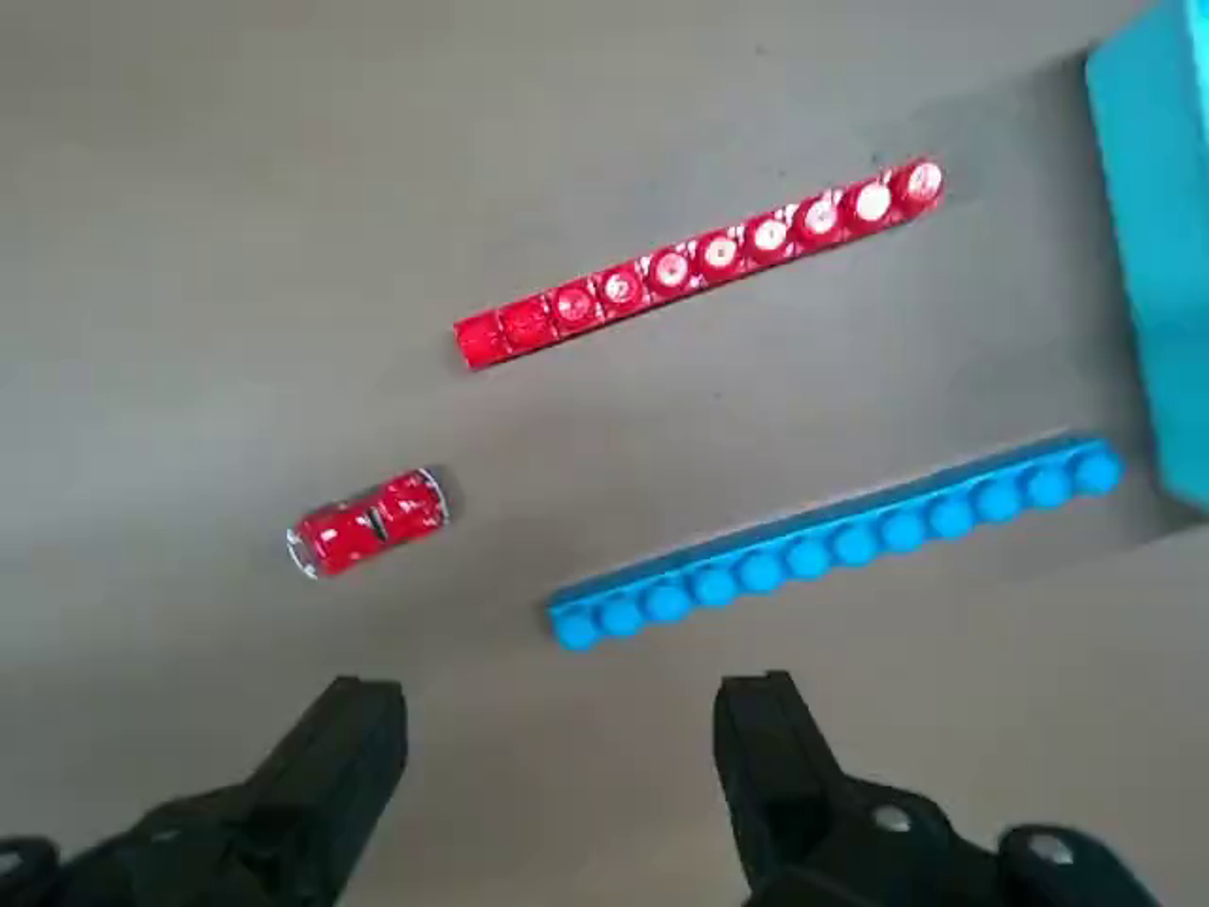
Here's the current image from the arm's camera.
how long the red bar located at (828,218) in real life
=> 30.6 cm
is the tiny red toy car over 6 cm wide
=> No
From this photo, how wide is the red bar located at (828,218)?
=> 3.0 cm
Roughly how far is the red bar located at (828,218) from the tiny red toy car located at (405,509) in the actual scene?
=> 32.6 cm
